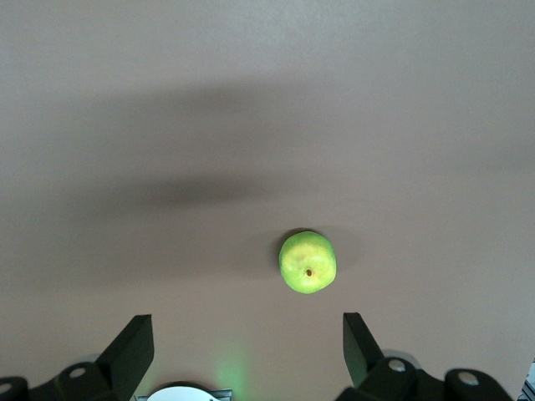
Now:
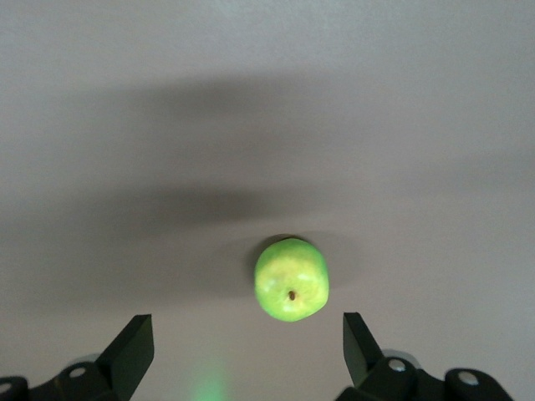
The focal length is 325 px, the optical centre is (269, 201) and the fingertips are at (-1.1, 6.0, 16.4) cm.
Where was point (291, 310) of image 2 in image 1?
[308, 284]
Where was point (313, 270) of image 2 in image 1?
[325, 253]
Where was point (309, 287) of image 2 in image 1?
[322, 266]
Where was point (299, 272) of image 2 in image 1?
[314, 254]
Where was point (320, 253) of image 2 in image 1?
[329, 241]
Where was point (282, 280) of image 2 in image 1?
[302, 260]
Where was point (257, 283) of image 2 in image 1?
[282, 263]
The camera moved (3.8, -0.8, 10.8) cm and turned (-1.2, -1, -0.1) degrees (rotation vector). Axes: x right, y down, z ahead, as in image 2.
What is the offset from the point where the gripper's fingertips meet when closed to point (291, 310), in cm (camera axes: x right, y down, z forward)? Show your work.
Match in image 1: (308, 284)
Lens distortion: small
With the camera's turn undone = (308, 284) rotated by (1.2, 1, 0.1) degrees = (313, 277)
Parallax in y = 277 − 310 = -33 px
Pixels from centre = 277 − 201 = 76 px
Depth = (focal length × move down − pixels from centre × move ahead) ÷ parallax = (325 × (-0.8) − 76 × 10.8) ÷ (-33) = (-260 − 820.8) ÷ (-33) = -1080.8 ÷ (-33) = 32.8 cm
Right of the camera = (x − centre x) × depth ÷ focal length = (291 − 269) × 32.8 ÷ 325 = 2.2 cm
Down from the camera = (y − centre y) × depth ÷ focal length = (310 − 201) × 32.8 ÷ 325 = 11.0 cm
Offset = (right, down, depth) − fingertips = (2.2, 11.0, 32.8) − (-1.1, 6.0, 16.4) = (3.3, 5.0, 16.4) cm
Is that point where the fingertips would close? no
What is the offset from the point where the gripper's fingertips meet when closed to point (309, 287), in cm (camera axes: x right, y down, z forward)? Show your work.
Match in image 1: (322, 266)
Lens distortion: small
With the camera's turn undone = (322, 266) rotated by (1.2, 1, 0.1) degrees = (328, 259)
Parallax in y = 259 − 287 = -28 px
Pixels from centre = 259 − 201 = 58 px
Depth = (focal length × move down − pixels from centre × move ahead) ÷ parallax = (325 × (-0.8) − 58 × 10.8) ÷ (-28) = (-260 − 626.4) ÷ (-28) = -886.4 ÷ (-28) = 31.7 cm
Right of the camera = (x − centre x) × depth ÷ focal length = (309 − 269) × 31.7 ÷ 325 = 3.9 cm
Down from the camera = (y − centre y) × depth ÷ focal length = (287 − 201) × 31.7 ÷ 325 = 8.4 cm
Offset = (right, down, depth) − fingertips = (3.9, 8.4, 31.7) − (-1.1, 6.0, 16.4) = (5.0, 2.4, 15.3) cm
Is that point where the fingertips would close? no
